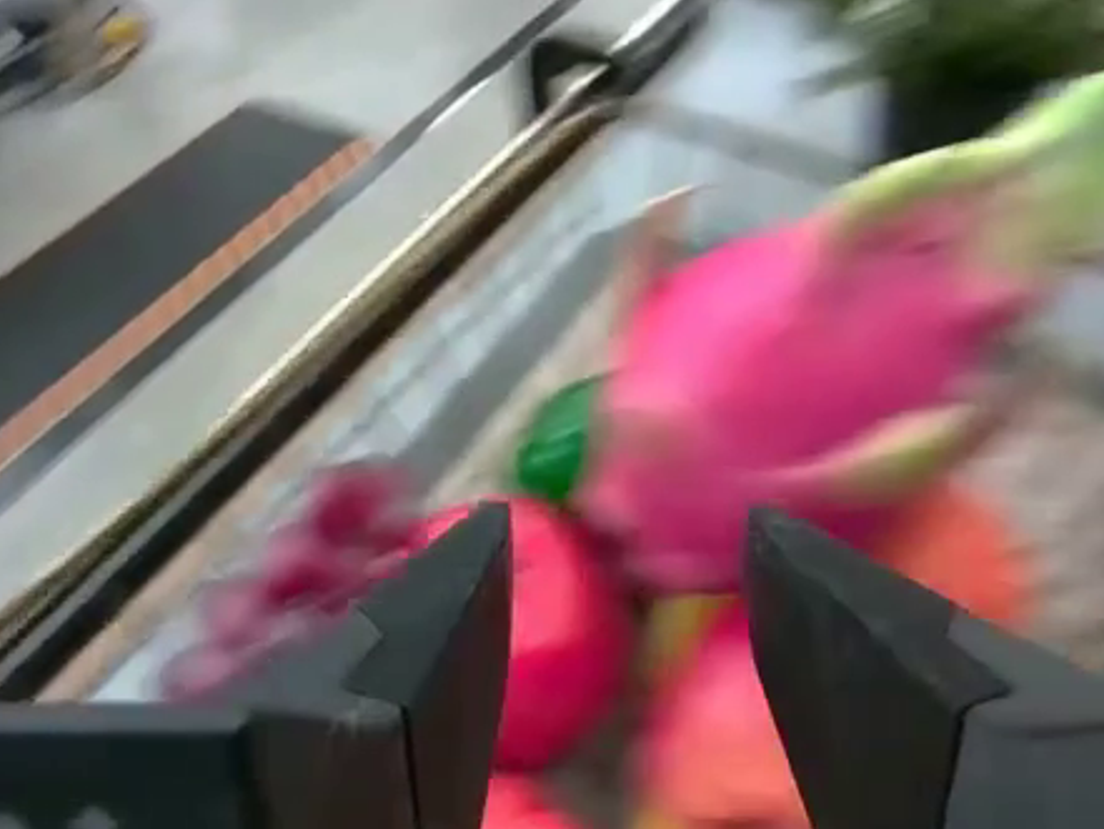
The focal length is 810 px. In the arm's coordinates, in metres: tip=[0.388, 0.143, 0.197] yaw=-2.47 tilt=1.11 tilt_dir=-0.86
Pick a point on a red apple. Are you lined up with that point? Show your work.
Red apple: at (544, 627)
Where the gripper would land if it went straight down: (642, 777)
Offset right in the picture ≈ -0.023 m
Offset up in the picture ≈ 0.044 m
Picture right, in the arm's axes = (cos(yaw), sin(yaw)) = (cos(-2.47), sin(-2.47)) = (-0.783, -0.622)
Picture up, in the arm's axes = (-sin(yaw), cos(yaw)) = (0.622, -0.783)
Move = offset right × picture right + offset up × picture up = -0.023 × (-0.783, -0.622) + 0.044 × (0.622, -0.783) = (0.045, -0.020) m
Target = tip + move = (0.388, 0.143) + (0.045, -0.020) = (0.433, 0.123) m
Length of the move = √(0.045² + (-0.020)²) = 0.049 m
Lined up (within 0.02 m)? 0.049 ≥ 0.02, so no
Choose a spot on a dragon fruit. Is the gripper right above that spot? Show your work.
Dragon fruit: at (799, 374)
Where the gripper would land if it went straight down: (642, 777)
Offset right in the picture ≈ 0.041 m
Offset up in the picture ≈ 0.067 m
Picture right, in the arm's axes = (cos(yaw), sin(yaw)) = (cos(-2.47), sin(-2.47)) = (-0.783, -0.622)
Picture up, in the arm's axes = (-sin(yaw), cos(yaw)) = (0.622, -0.783)
Move = offset right × picture right + offset up × picture up = 0.041 × (-0.783, -0.622) + 0.067 × (0.622, -0.783) = (0.010, -0.078) m
Target = tip + move = (0.388, 0.143) + (0.010, -0.078) = (0.398, 0.065) m
Length of the move = √(0.010² + (-0.078)²) = 0.079 m
Lined up (within 0.02 m)? 0.079 ≥ 0.02, so no
